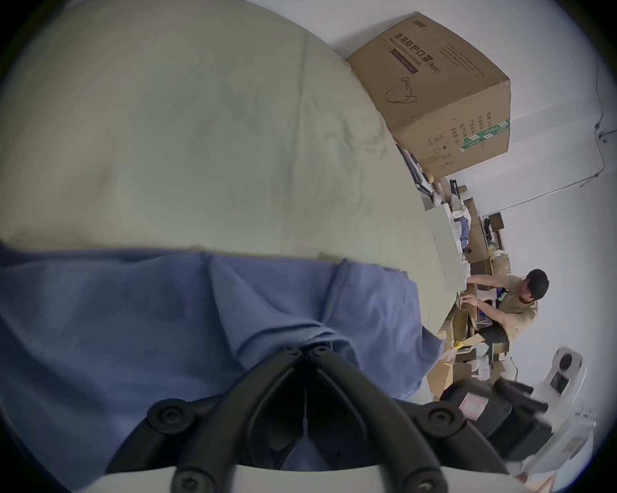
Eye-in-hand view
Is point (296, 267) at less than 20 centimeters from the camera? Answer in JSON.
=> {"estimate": true}
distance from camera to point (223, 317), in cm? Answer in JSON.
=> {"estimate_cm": 9.1}
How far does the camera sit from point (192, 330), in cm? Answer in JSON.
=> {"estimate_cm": 8.4}
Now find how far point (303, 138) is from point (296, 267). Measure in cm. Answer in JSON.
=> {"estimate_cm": 14.6}
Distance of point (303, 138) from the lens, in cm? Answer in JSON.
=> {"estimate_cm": 19.5}
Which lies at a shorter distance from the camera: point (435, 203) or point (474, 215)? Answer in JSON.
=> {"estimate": "point (435, 203)"}
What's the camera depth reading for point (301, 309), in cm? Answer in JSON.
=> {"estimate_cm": 13.2}
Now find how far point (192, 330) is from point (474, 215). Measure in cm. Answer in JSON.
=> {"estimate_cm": 178.9}
